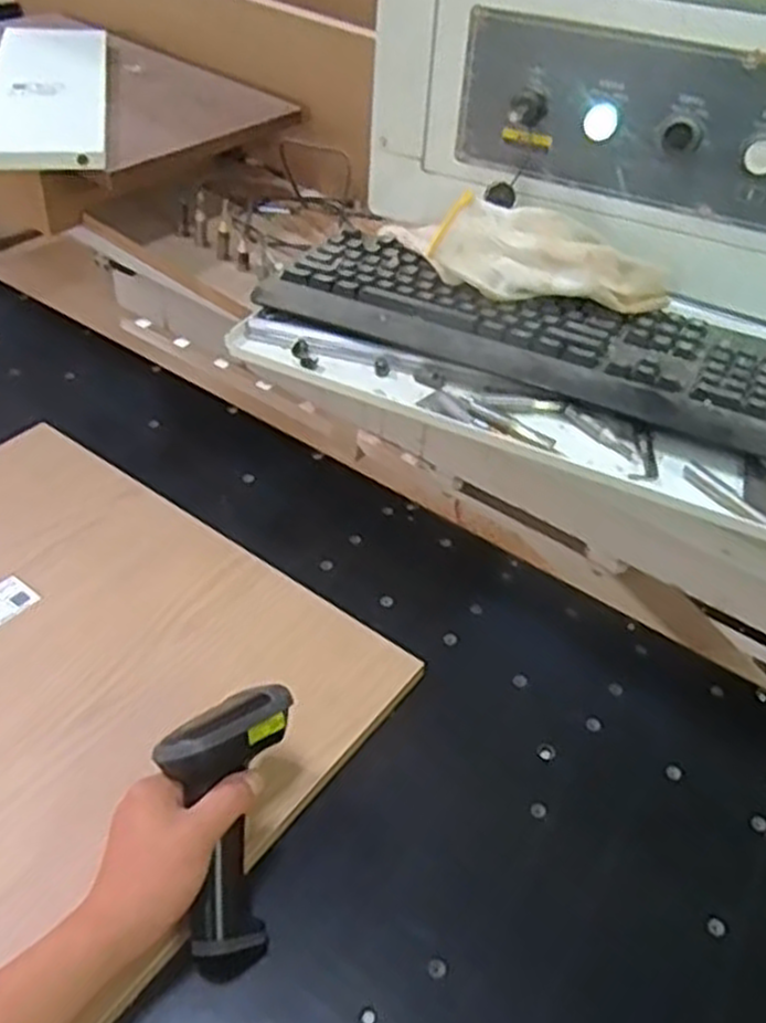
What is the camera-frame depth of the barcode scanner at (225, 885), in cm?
57.1
